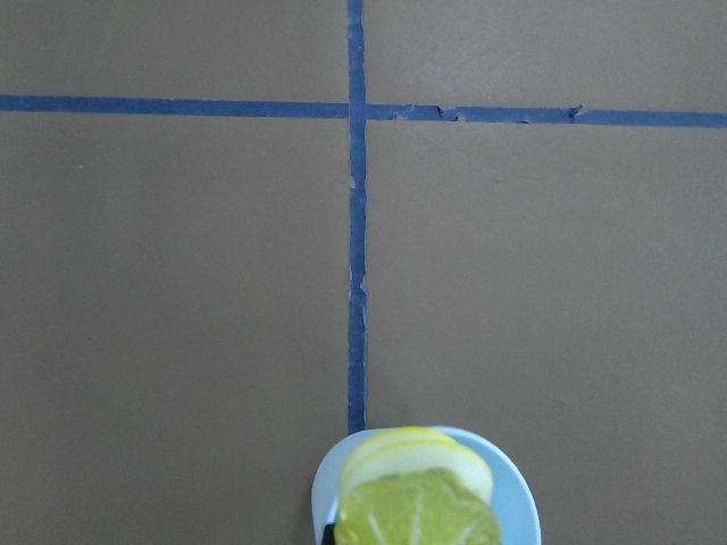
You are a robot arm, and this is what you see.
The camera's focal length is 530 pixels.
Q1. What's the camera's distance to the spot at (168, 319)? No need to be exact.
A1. Around 27 centimetres.

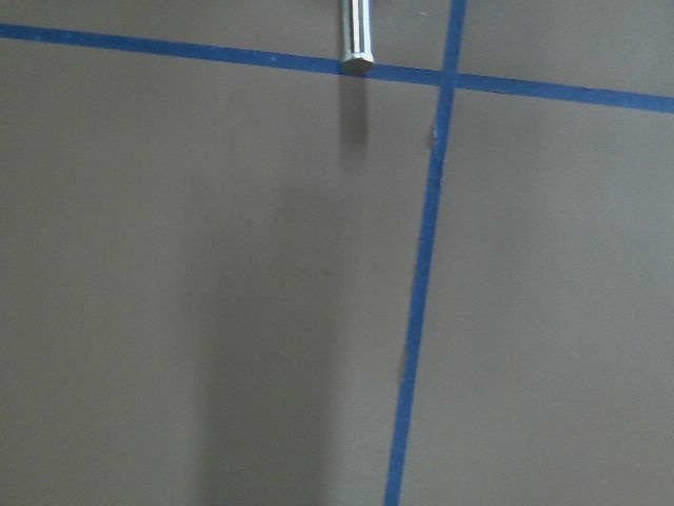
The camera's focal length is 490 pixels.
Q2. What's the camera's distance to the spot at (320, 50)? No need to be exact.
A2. Around 33 centimetres.

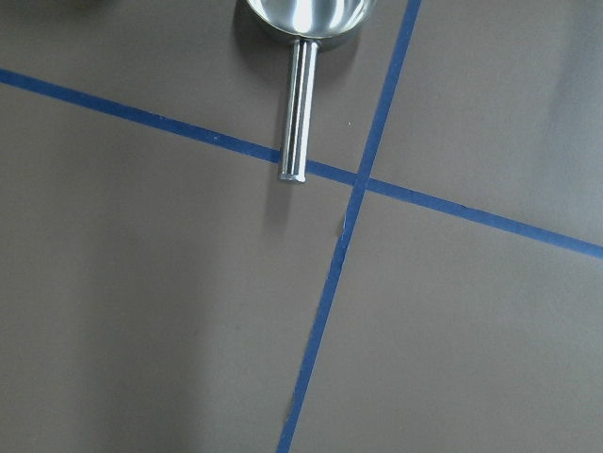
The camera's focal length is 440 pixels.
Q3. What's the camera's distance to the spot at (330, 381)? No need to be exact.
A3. Around 35 centimetres.

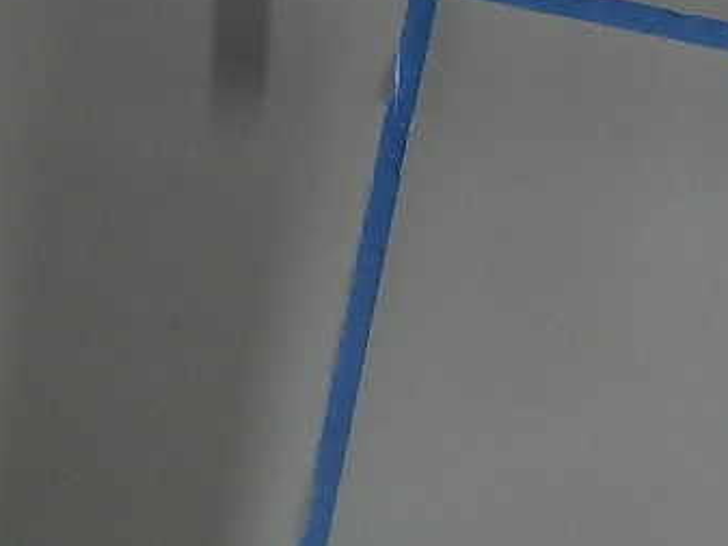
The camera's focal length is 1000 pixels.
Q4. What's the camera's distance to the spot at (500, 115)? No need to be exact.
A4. Around 34 centimetres.

